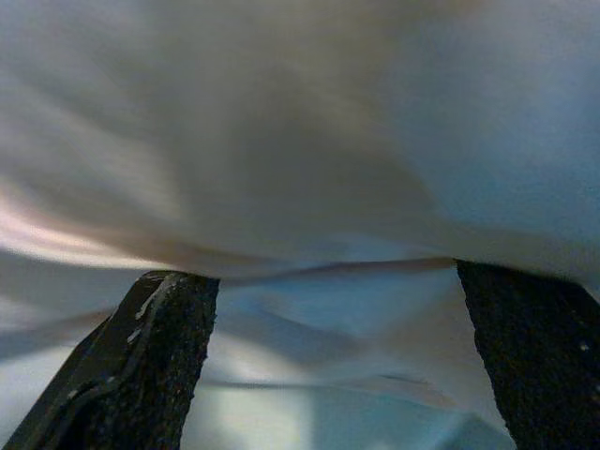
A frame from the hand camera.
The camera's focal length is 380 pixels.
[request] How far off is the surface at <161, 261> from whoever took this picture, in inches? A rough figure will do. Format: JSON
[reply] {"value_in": 3}
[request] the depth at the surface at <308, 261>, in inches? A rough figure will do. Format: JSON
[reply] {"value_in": 3}
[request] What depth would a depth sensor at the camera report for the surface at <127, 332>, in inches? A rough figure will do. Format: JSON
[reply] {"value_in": 3}
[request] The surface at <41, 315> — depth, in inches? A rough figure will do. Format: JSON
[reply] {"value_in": 4}
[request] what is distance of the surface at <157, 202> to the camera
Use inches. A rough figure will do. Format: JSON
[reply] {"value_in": 3}
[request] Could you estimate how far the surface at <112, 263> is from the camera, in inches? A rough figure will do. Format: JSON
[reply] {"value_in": 3}
